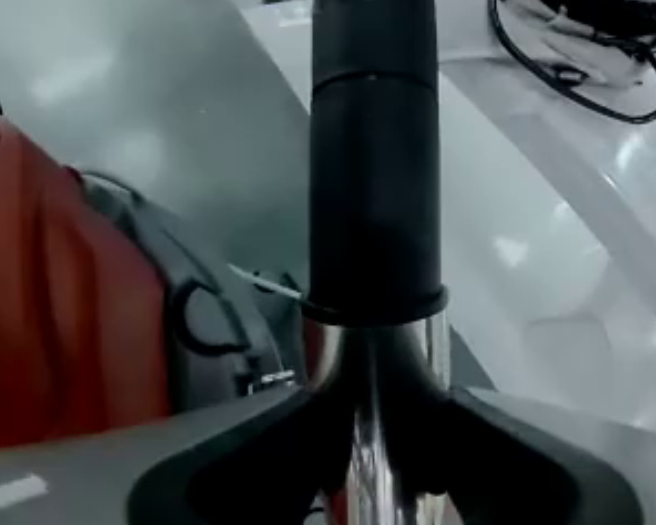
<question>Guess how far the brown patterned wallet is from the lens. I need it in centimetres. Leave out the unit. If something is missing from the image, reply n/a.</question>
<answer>n/a</answer>
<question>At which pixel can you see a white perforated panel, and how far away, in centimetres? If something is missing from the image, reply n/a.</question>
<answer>n/a</answer>
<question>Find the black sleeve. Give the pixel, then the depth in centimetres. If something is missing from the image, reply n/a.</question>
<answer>(373, 91), 7.1 cm</answer>
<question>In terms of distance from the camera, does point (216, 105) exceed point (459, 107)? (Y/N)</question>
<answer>N.</answer>
